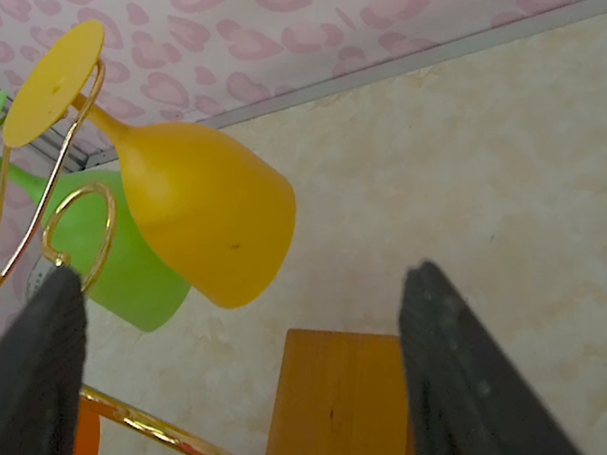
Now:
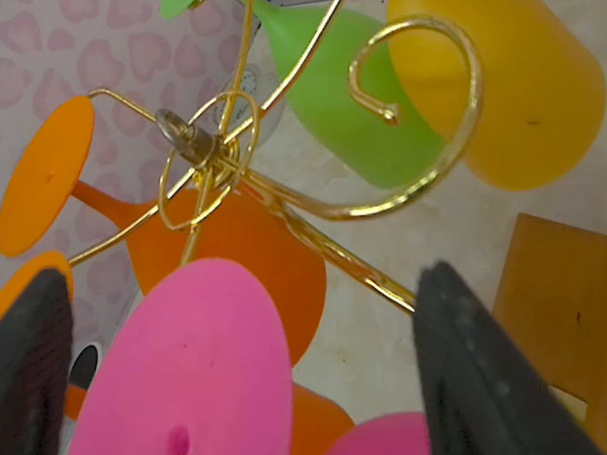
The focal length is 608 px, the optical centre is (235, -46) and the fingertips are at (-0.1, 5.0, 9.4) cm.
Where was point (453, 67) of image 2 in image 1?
[173, 209]
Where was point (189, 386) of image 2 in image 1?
out of view
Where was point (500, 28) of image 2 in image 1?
[208, 173]
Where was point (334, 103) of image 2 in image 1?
[94, 258]
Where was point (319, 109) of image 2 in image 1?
[82, 266]
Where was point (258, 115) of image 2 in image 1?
out of view
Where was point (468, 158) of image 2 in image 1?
[196, 287]
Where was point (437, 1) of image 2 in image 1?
[155, 160]
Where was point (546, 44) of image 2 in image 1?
[244, 180]
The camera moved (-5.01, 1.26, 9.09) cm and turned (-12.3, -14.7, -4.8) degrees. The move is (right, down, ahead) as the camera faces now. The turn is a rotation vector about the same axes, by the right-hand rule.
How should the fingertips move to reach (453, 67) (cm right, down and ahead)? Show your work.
Match in image 1: (173, 209)
Lens distortion: small
Corrected for the turn = (173, 209) rotated by (12.3, 14.7, 4.8) degrees = (315, 67)
Parallax in x = 315 - 453 = -138 px
Pixels from centre = 315 - 235 = 80 px
Depth = (focal length × move right - pixels from centre × move ahead) / parallax = (608 × (-5.01) - 80 × 9.09) / (-138) = (-3046.08 - 727.2) / (-138) = -3773.28 / (-138) = 27.3 cm
Right of the camera ≈ 9.9 cm
Down from the camera ≈ 4.8 cm
Offset = (right, down, depth) - fingertips = (9.9, 4.8, 27.3) - (-0.1, 5.0, 9.4) = (10.0, -0.2, 17.9) cm
Is that point where the fingertips would close? no
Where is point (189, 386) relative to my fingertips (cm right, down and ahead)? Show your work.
Match in image 1: out of view, so can't triangulate
Estimated depth ≈ 14.4 cm
Right of the camera ≈ -1.1 cm
Down from the camera ≈ 9.6 cm
Offset = (right, down, depth) - fingertips = (-1.1, 9.6, 14.4) - (-0.1, 5.0, 9.4) = (-1.0, 4.6, 5.0) cm
Is that point where the fingertips would close? no
